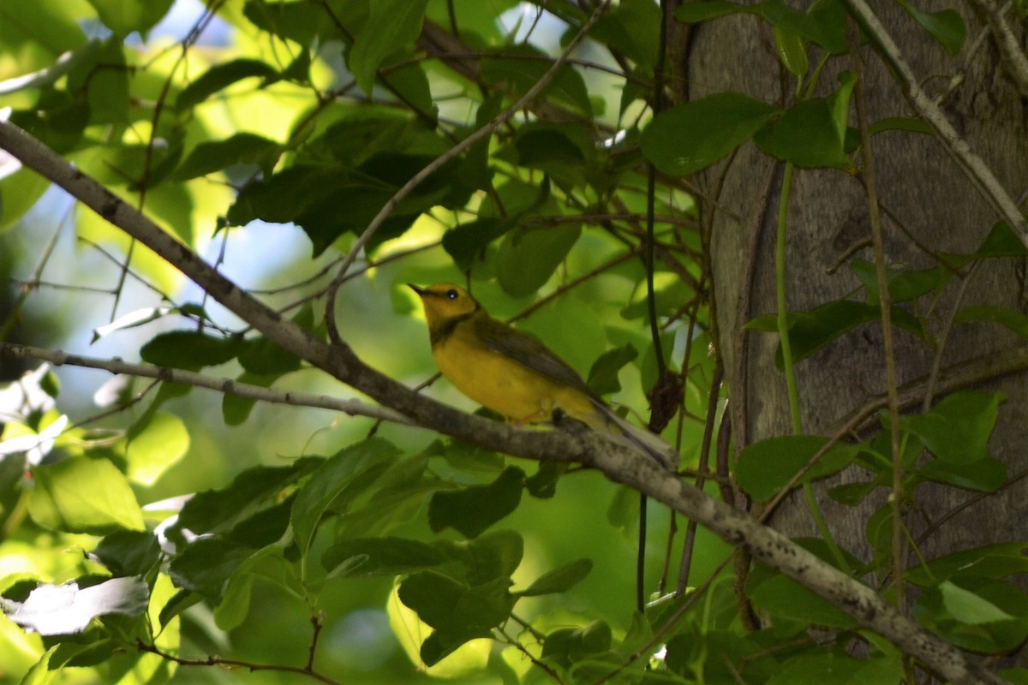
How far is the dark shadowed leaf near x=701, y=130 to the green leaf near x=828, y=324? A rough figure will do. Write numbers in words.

eleven centimetres

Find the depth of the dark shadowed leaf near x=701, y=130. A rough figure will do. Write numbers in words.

seventy-three centimetres

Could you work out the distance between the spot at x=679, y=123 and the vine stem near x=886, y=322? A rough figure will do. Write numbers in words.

thirteen centimetres

